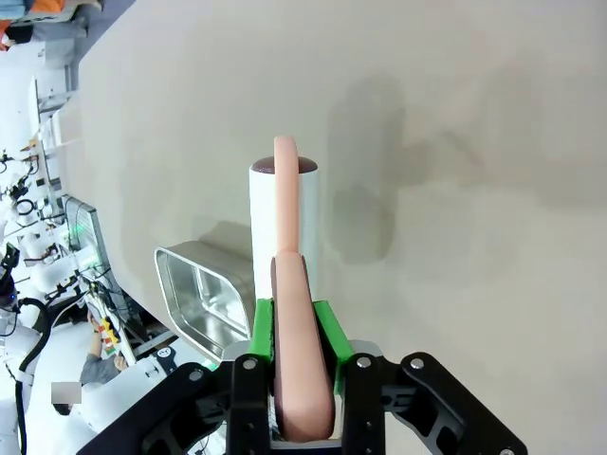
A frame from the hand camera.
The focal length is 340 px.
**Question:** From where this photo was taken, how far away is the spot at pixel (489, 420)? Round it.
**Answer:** Roughly 8 centimeters

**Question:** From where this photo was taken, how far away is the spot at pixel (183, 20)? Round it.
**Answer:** Roughly 33 centimeters

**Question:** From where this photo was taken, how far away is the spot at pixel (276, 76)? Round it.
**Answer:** Roughly 27 centimeters

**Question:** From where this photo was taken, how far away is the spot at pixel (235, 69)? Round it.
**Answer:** Roughly 30 centimeters

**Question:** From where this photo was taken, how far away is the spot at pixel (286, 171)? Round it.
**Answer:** Roughly 17 centimeters

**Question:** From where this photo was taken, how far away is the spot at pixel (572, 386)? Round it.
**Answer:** Roughly 17 centimeters

